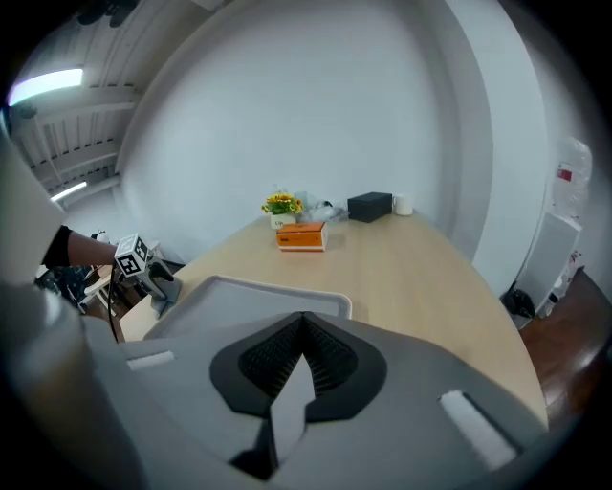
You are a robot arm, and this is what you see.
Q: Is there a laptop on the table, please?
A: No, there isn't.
Q: Can you measure point column 322, row 358 to point column 345, row 246 (cm)?
A: 40.3 cm.
Q: depth of point column 322, row 358
Give it in cm.
A: 8.1 cm.
Q: what is distance of the tray near column 230, row 297 to the camera
Give it in cm.
A: 30.5 cm.
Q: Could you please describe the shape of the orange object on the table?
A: It is a rectangular box shape.
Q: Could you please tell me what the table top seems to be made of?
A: Light-coloured wood or wood laminate.
